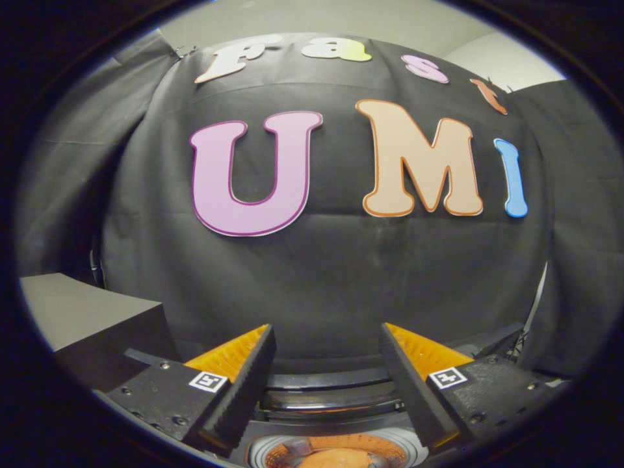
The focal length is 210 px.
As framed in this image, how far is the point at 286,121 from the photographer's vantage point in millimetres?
320

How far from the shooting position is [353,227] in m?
0.322

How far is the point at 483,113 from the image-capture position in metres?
0.346

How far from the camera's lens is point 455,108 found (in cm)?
33.8

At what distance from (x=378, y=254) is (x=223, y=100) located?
18.04 inches

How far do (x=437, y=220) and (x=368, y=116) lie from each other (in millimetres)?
251

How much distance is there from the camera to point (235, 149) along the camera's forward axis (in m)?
0.328

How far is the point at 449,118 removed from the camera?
334 millimetres

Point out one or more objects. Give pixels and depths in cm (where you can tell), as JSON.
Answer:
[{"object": "grey box-like block", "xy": [86, 311]}, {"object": "black cloth wall", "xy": [326, 273], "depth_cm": 32.3}, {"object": "washing machine", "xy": [264, 448]}]

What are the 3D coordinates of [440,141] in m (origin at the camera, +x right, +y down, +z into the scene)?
(0.248, -0.216, 0.329)

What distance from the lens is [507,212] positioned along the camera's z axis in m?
0.339

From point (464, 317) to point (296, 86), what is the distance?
25.47 inches

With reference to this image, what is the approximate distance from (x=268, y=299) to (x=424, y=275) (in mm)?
268

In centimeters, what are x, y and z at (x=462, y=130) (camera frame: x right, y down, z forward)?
(32.7, -27.4, 33.4)

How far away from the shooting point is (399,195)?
1.057ft
